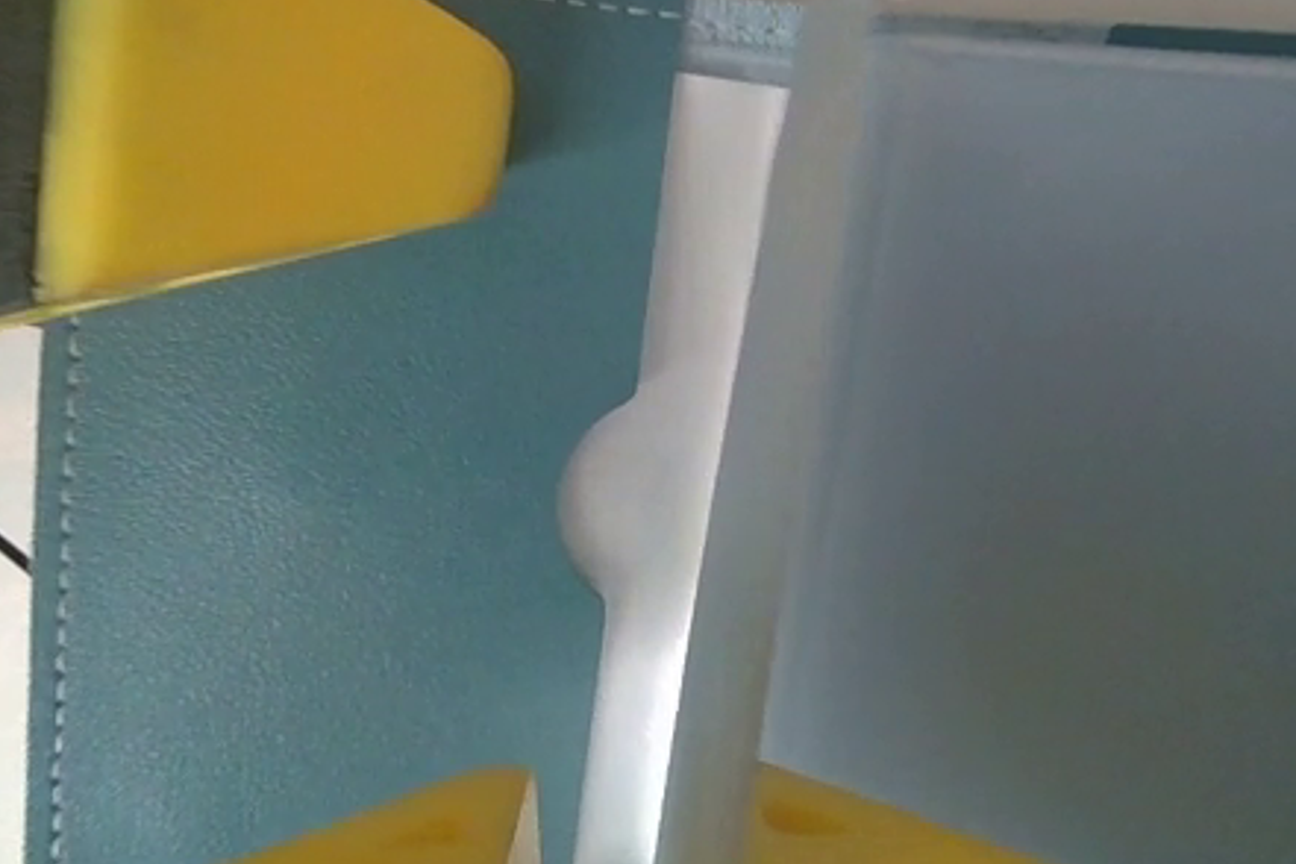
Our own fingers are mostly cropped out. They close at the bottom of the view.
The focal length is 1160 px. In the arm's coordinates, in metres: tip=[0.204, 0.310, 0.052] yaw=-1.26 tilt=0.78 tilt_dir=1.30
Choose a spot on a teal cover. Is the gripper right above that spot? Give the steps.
Teal cover: pixel (312, 600)
Where the gripper would land: (827, 707)
Gap right in the picture ~ -0.042 m
Gap up in the picture ~ 0.011 m
Picture right, in the arm's axes = (cos(yaw), sin(yaw)) = (cos(-1.26), sin(-1.26)) = (0.306, -0.952)
Picture up, in the arm's axes = (-sin(yaw), cos(yaw)) = (0.952, 0.306)
Move = gap right * picture right + gap up * picture up = -0.042 * (0.306, -0.952) + 0.011 * (0.952, 0.306) = (-0.002, 0.043) m
Target = tip + move = (0.204, 0.310) + (-0.002, 0.043) = (0.202, 0.353) m
Distance to move = sqrt((-0.002)**2 + 0.043**2) = 0.043 m
Lined up (within 0.02 m)? 0.043 >= 0.02, so no
